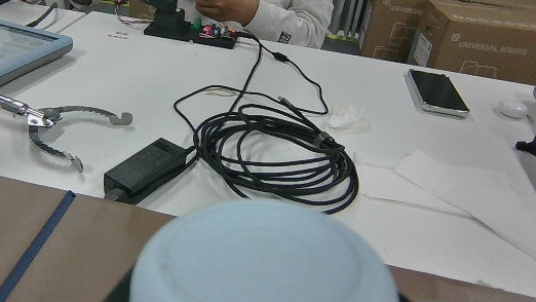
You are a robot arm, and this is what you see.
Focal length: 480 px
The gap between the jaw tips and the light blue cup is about 1.6 inches.
